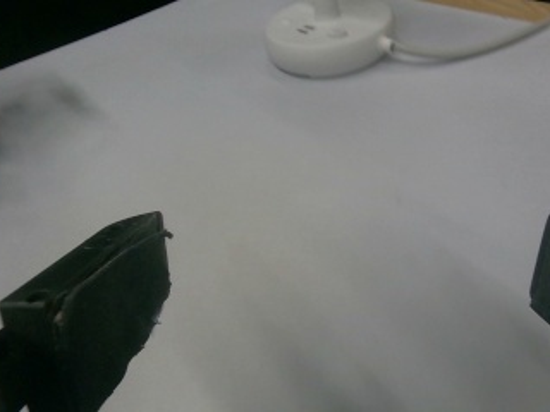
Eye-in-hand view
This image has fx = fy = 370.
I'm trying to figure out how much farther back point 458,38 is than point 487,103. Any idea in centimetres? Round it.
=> 7cm.
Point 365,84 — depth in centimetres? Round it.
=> 30cm.
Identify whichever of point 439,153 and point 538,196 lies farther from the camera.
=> Point 439,153.
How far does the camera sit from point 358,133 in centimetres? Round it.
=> 26cm.
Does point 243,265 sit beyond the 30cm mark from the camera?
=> No.
